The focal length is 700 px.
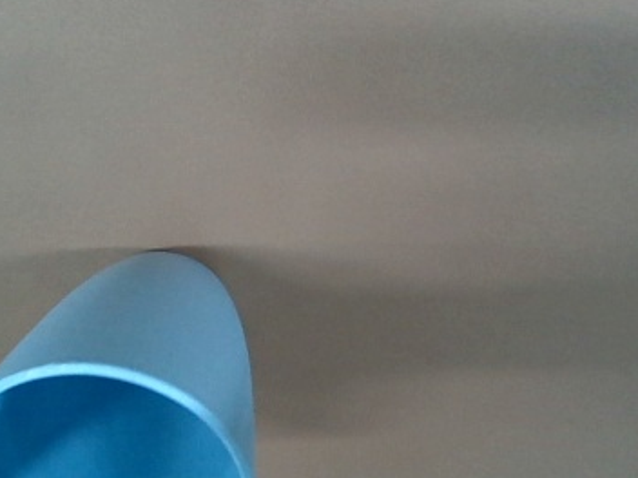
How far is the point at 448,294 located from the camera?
0.27 metres

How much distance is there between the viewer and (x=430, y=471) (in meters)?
0.30

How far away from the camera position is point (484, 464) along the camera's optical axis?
11.65 inches

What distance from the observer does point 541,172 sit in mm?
252

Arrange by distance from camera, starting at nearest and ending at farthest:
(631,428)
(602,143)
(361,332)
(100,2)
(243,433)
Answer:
(243,433)
(100,2)
(602,143)
(361,332)
(631,428)

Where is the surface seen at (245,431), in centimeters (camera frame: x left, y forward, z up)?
(1.9, 17.8, -5.0)

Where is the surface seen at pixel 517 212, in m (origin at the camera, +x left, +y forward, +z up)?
(-0.072, 0.257, 0.009)

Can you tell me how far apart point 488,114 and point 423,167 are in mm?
28

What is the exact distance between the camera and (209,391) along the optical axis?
167 mm

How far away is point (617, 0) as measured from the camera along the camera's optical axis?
233 millimetres

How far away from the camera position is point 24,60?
0.759 ft

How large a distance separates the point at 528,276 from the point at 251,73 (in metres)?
0.13

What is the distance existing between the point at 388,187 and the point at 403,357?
7.0 cm

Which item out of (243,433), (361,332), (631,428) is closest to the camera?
(243,433)

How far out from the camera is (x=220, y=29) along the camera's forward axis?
0.756 feet

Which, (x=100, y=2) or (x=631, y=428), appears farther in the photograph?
(x=631, y=428)

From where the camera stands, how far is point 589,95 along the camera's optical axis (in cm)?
24.3

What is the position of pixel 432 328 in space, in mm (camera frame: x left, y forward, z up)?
(-44, 272, -35)

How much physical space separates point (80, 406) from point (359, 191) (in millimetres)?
122

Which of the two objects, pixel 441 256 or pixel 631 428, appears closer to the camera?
pixel 441 256

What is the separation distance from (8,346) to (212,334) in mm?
112

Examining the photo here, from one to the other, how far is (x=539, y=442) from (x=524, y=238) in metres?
0.09

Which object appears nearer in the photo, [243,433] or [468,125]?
[243,433]
